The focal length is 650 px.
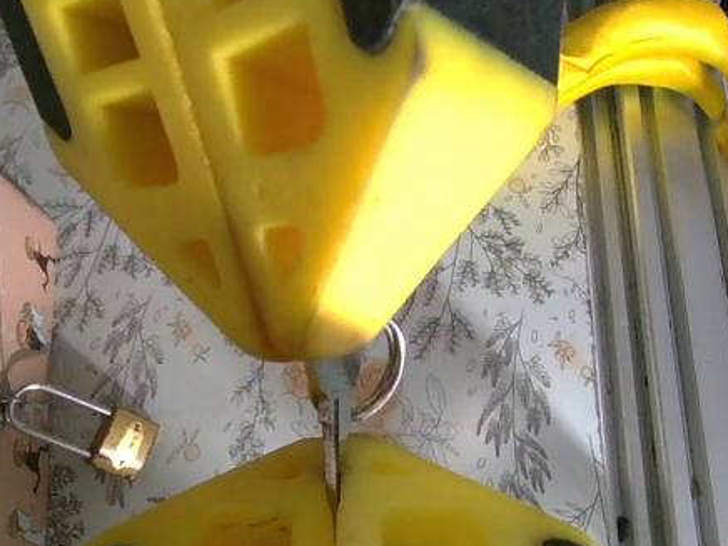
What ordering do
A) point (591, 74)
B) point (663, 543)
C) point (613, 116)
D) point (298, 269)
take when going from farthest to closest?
point (613, 116)
point (591, 74)
point (663, 543)
point (298, 269)

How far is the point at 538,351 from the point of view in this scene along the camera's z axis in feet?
1.13

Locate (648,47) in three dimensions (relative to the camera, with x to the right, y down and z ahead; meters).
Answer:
(0.150, -0.119, 0.344)

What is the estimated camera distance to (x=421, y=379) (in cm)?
34.0

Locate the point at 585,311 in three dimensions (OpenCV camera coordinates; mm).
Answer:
(115, 20, 350)

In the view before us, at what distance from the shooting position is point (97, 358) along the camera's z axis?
1.140ft

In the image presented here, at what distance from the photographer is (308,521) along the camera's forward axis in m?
0.07

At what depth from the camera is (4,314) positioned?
298 mm

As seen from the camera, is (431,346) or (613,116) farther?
(613,116)

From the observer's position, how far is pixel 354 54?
5.0cm

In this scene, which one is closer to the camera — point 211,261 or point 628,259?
point 211,261

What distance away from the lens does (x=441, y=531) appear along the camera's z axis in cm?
7.5

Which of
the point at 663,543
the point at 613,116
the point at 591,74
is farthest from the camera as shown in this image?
the point at 613,116

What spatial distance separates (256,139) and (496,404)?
0.972 feet

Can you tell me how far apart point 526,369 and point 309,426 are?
4.50 inches

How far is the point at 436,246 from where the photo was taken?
7.1 centimetres

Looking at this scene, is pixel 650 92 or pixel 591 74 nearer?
pixel 591 74

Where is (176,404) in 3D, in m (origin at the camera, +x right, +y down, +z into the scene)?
(-0.098, 0.069, 0.339)

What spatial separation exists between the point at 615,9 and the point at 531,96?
313 millimetres

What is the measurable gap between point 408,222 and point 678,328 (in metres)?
0.33

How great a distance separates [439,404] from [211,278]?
280 mm

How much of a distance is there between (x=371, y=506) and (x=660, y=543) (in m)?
0.30

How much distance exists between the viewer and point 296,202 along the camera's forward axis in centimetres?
5.9
